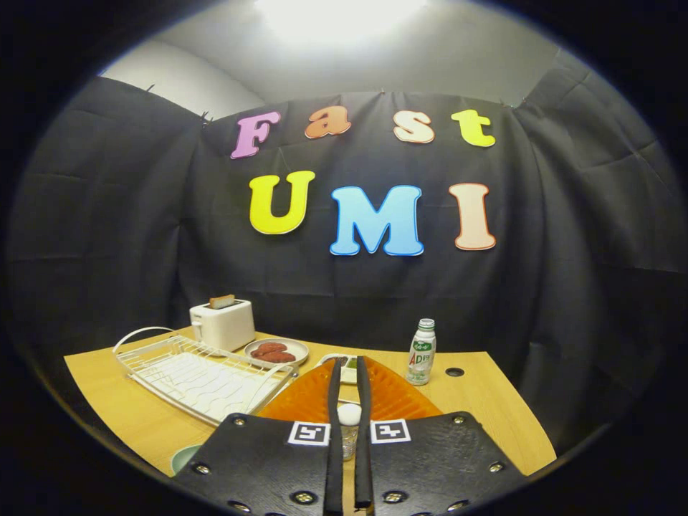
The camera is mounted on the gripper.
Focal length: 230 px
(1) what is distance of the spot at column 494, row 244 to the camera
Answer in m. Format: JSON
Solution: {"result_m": 0.754}
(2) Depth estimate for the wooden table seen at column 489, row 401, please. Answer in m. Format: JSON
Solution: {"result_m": 0.340}
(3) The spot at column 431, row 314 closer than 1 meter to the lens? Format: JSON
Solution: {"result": true}
